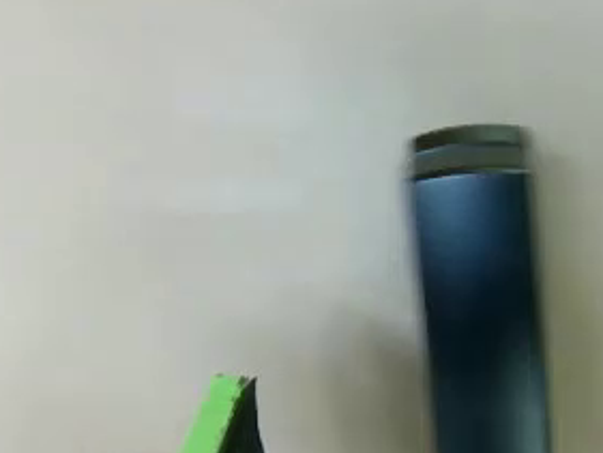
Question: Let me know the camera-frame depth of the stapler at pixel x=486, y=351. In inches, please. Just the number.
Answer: 6.7

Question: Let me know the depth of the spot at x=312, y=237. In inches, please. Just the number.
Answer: 8.9

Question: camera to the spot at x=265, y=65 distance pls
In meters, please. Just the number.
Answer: 0.225

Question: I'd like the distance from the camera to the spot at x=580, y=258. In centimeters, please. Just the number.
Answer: 20.9

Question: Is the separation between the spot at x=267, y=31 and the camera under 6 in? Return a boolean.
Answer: False

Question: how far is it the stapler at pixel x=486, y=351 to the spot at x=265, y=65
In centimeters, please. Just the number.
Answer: 10.7

